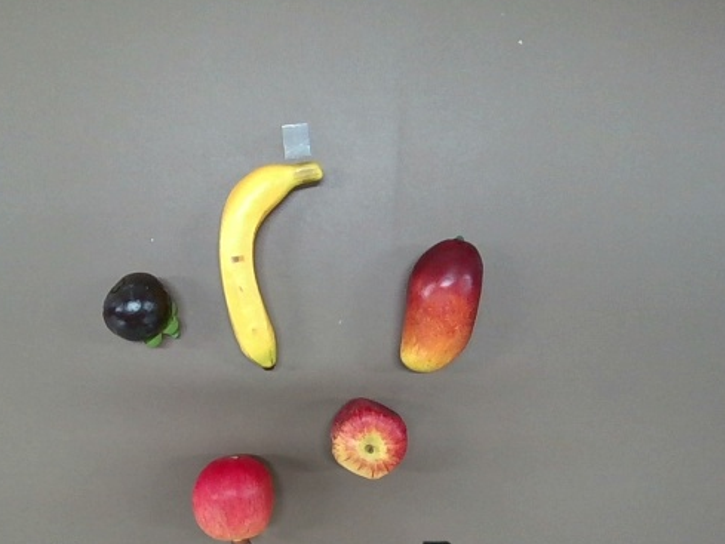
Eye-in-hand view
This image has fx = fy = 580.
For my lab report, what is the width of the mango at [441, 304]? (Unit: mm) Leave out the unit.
61
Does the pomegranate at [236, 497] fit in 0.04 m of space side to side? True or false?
False
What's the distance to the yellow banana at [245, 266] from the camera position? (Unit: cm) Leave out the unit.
50.2
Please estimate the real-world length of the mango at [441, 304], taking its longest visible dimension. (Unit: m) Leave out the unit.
0.115
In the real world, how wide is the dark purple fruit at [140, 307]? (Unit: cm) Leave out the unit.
6.0
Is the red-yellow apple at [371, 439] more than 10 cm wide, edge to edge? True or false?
False
